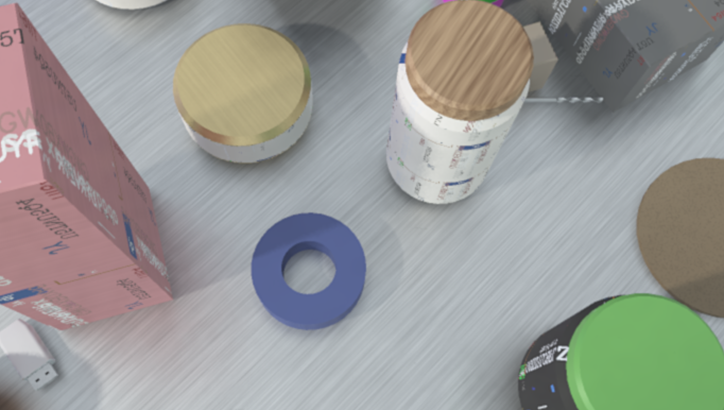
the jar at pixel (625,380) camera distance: 0.32 m
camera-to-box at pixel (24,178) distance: 0.24 m
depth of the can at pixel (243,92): 0.44 m
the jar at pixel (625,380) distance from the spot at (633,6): 0.23 m
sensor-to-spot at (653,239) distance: 0.45 m
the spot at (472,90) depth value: 0.34 m
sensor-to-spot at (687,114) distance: 0.48 m
